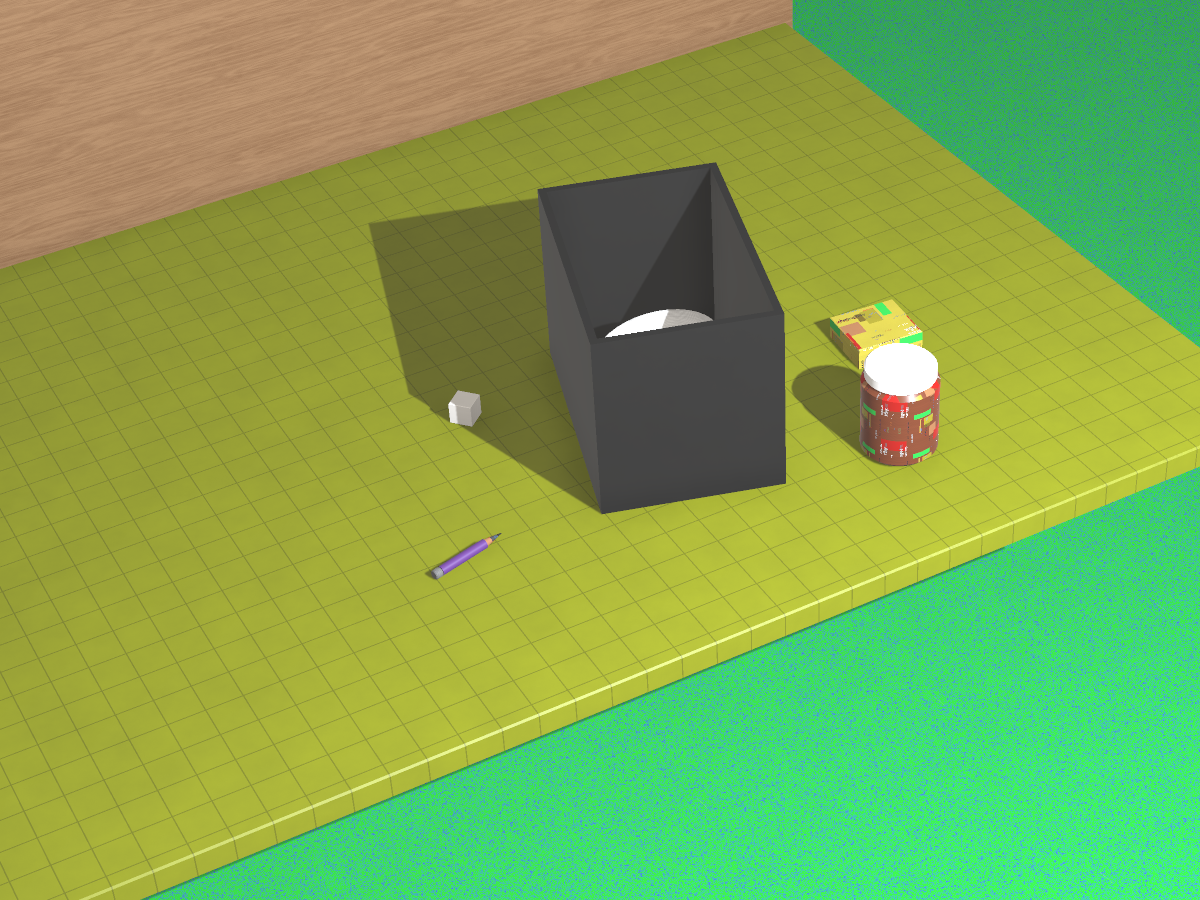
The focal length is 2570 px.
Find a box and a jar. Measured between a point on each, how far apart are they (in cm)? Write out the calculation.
Box: pixel (873, 330), depth ≈ 289.2 cm
Jar: pixel (899, 404), depth ≈ 268.3 cm
Gap across the image ≈ 8.7 cm
Depth gap = 289.2 − 268.3 = 20.9 cm
Distance = √(gap across the image² + depth gap²) = √(8.7² + 20.9²) = 22.6 cm
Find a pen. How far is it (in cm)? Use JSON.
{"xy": [462, 557], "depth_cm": 264.6}
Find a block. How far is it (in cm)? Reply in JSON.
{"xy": [464, 408], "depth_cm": 282.1}
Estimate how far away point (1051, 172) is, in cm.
461.9
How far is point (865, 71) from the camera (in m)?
4.935
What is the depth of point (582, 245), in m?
2.847
